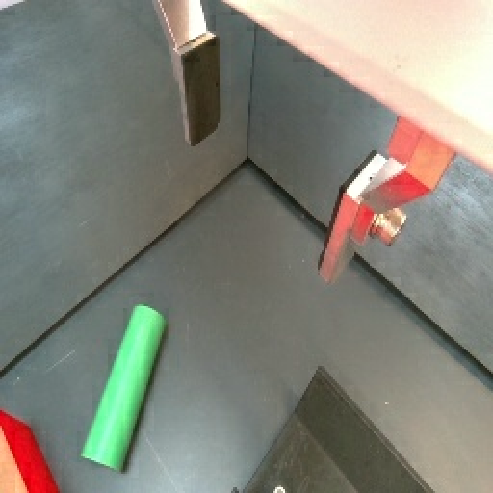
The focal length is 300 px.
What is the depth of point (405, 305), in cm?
31.6
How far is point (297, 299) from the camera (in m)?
0.32
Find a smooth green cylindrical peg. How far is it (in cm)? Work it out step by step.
Location: (108, 440)
Edges: (108, 380), (144, 392)
Size in the image = sqrt((144 - 108)**2 + (392 - 380)**2) = 38 px
Real size ~ 3.1 cm
Depth = focal length * real size / size in the image = 300 * 3.1 / 38 = 24.5 cm
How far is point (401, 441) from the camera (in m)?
0.26
